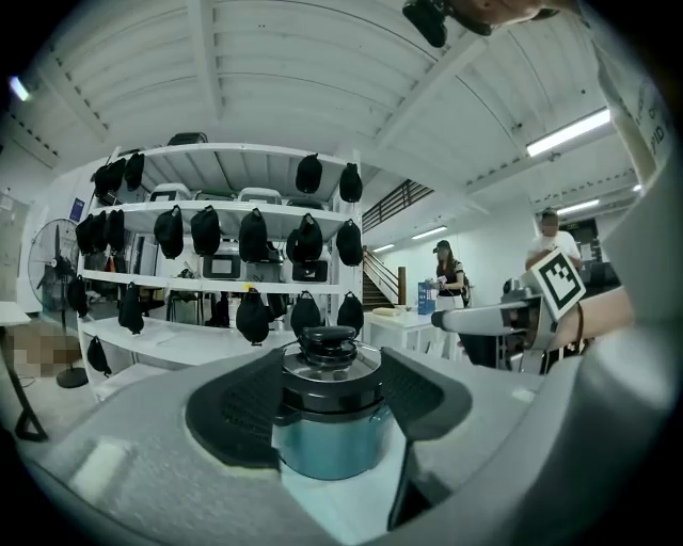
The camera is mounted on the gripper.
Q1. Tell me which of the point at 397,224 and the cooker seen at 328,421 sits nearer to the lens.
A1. the cooker seen at 328,421

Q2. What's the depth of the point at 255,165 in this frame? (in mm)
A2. about 952 millimetres

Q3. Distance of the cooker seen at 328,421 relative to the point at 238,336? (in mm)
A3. about 1152 millimetres

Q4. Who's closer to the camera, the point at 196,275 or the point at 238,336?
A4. the point at 196,275

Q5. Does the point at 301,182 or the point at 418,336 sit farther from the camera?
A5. the point at 418,336

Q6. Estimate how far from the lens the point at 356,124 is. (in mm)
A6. about 1499 millimetres

